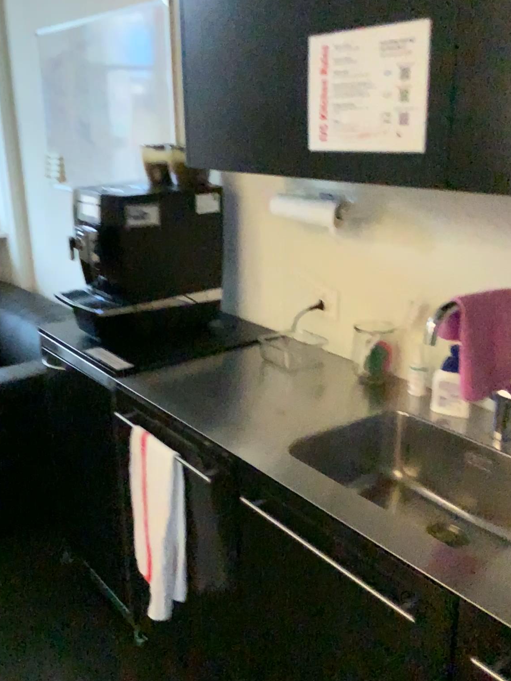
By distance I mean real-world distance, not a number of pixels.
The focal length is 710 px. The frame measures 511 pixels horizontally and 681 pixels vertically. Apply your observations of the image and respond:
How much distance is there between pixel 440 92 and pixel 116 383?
114 centimetres

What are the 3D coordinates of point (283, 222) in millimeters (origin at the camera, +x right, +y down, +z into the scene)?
(85, -356, 2157)

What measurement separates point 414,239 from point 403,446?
1.67 ft

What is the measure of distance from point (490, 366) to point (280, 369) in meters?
0.70

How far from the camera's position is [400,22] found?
1.25m

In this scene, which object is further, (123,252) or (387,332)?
(123,252)

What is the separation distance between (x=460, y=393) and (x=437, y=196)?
437 mm

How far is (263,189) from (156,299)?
48cm

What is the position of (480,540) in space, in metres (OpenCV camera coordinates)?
(0.48, 0.42, 1.52)

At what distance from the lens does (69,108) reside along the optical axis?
128 inches

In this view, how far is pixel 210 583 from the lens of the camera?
68.6 inches

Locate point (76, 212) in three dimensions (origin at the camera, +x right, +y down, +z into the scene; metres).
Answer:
(-0.84, -0.60, 3.33)

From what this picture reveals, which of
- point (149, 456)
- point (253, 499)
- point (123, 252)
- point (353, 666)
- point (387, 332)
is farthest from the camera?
point (123, 252)

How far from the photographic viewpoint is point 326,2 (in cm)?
138

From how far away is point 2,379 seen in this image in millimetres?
2595

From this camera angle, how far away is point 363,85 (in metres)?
1.35

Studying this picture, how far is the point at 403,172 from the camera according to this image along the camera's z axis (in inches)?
51.2

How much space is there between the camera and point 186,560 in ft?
5.84

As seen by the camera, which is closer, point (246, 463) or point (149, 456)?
point (246, 463)

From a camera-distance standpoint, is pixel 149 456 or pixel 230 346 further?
pixel 230 346

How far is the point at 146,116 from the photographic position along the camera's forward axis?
8.77 ft

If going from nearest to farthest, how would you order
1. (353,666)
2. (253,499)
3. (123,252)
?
1. (353,666)
2. (253,499)
3. (123,252)

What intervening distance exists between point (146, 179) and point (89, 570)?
1.39 metres
